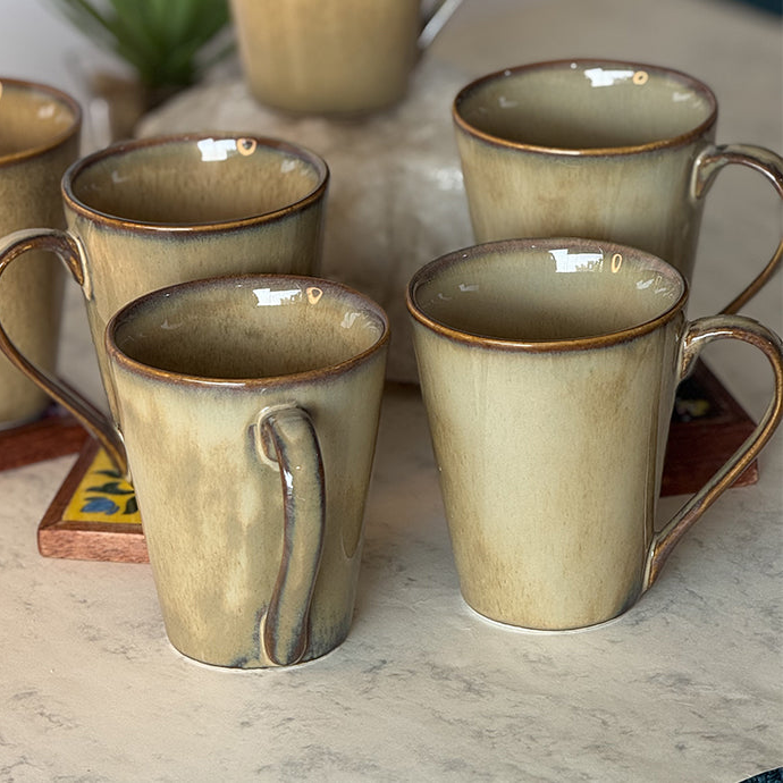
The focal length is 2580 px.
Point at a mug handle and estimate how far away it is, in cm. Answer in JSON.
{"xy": [749, 445], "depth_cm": 84.1}
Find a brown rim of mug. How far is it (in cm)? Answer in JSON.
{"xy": [545, 344], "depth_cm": 79.2}
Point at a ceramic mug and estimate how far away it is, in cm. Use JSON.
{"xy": [253, 456], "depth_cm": 78.4}
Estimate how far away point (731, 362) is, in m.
1.043
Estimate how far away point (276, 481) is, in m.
0.788
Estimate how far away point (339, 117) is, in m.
1.049
